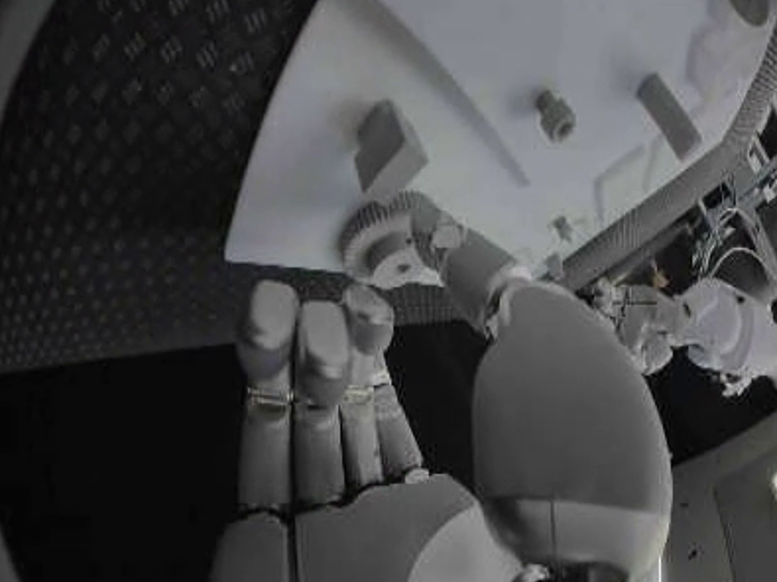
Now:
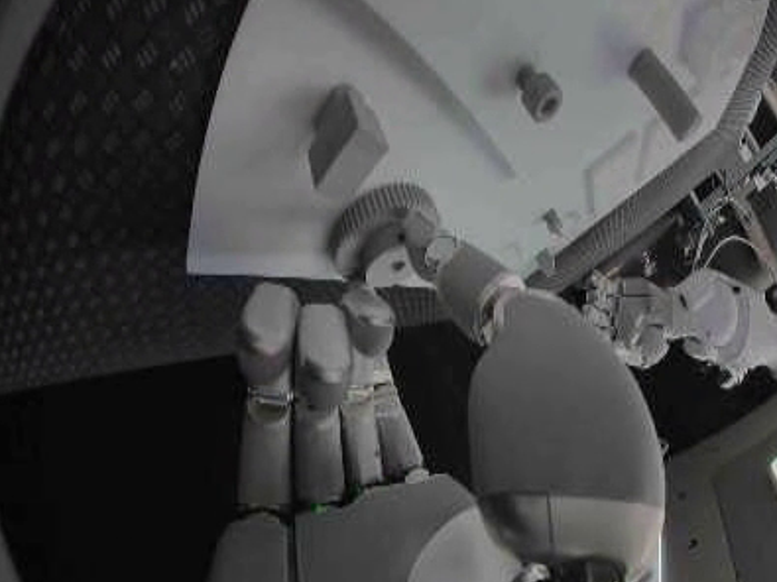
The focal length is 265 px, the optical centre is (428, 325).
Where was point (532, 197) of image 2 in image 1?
[544, 206]
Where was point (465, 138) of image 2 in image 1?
[487, 151]
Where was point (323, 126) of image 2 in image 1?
[367, 138]
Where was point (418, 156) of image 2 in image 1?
[444, 165]
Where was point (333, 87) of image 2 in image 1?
[377, 103]
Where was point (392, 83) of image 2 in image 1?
[428, 102]
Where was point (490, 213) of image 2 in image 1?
[505, 218]
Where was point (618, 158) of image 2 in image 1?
[626, 170]
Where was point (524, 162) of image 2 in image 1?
[539, 174]
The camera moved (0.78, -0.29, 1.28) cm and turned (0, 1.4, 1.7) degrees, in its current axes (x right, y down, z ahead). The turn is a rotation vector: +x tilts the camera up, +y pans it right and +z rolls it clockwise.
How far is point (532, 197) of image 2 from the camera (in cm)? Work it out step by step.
Match in image 1: (544, 206)
Lens distortion: too large to triangulate
Estimated depth ≈ 18.6 cm
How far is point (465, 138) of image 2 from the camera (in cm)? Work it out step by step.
Match in image 1: (487, 151)
Lens distortion: too large to triangulate
Estimated depth ≈ 11.1 cm
